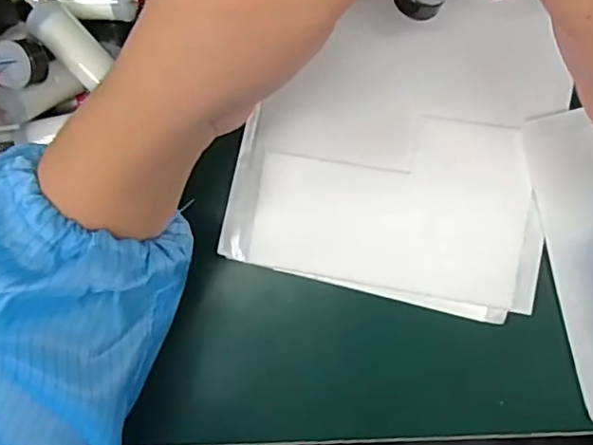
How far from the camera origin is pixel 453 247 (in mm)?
305

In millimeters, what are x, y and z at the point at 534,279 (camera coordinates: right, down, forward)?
(118, 28, 300)

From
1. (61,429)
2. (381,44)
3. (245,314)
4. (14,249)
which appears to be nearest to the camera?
(14,249)

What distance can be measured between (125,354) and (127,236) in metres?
0.059

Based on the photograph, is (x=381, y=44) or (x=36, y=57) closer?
(x=36, y=57)

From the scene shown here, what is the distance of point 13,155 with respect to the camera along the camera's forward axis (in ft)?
0.811

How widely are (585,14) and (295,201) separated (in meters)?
0.162

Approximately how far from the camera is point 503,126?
0.979 feet

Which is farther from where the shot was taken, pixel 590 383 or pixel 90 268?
pixel 590 383

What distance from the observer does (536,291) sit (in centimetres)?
30.5

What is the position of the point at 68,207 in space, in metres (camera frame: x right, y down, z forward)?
(-0.086, -0.006, 0.220)

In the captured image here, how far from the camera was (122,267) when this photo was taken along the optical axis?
22.5 cm

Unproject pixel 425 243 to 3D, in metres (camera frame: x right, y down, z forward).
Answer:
(0.066, 0.011, 0.307)

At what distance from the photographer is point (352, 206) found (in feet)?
1.022

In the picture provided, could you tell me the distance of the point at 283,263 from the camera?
12.23 inches

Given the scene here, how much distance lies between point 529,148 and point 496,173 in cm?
2.0

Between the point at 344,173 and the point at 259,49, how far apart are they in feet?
0.393

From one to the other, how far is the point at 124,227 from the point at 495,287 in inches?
7.24

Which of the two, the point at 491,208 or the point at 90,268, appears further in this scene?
the point at 491,208

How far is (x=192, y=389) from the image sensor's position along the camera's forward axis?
320mm

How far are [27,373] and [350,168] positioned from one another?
0.179 metres

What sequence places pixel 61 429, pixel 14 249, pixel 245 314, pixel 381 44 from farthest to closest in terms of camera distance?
pixel 245 314
pixel 381 44
pixel 61 429
pixel 14 249

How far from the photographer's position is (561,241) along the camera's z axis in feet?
0.983
